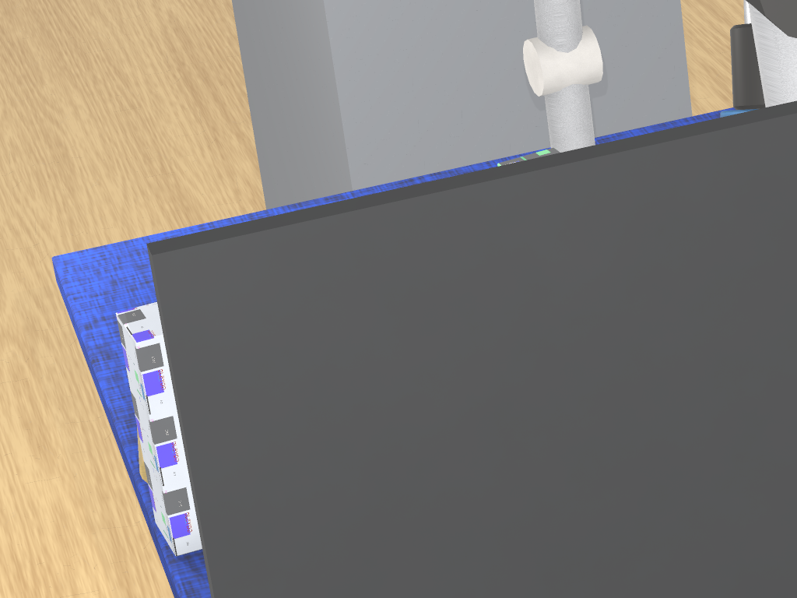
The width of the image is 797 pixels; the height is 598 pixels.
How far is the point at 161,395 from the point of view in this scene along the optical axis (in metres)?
2.48

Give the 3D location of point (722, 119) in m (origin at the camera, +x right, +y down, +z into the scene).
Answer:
(0.208, -0.115, 2.031)

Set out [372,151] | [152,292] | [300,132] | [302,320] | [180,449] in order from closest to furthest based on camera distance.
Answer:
[302,320] < [180,449] < [152,292] < [372,151] < [300,132]

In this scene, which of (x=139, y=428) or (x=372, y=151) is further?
(x=372, y=151)

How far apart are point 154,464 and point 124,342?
10.1 centimetres

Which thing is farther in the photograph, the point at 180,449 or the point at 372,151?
the point at 372,151

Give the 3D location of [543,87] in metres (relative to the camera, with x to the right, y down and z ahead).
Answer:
(0.136, -0.198, 2.964)

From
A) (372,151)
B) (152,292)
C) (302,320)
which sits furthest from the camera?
(372,151)

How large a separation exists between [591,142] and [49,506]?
1746 mm

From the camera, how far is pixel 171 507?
2521mm

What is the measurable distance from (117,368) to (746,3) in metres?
0.70

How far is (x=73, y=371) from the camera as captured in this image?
495.6 centimetres

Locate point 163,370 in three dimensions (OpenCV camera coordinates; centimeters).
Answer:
(-18.4, 5.6, 247.5)

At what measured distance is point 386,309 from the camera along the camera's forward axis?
2.01 meters

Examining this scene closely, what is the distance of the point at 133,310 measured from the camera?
8.247ft

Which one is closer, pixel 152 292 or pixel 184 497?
pixel 184 497

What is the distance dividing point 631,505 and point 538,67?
93.0 centimetres

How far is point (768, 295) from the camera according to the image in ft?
6.79

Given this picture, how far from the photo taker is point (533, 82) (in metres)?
2.99

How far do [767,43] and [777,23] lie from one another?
0.05 m

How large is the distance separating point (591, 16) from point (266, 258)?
1961mm

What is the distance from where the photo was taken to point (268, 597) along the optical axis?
2.07m

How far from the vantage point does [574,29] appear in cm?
295.5
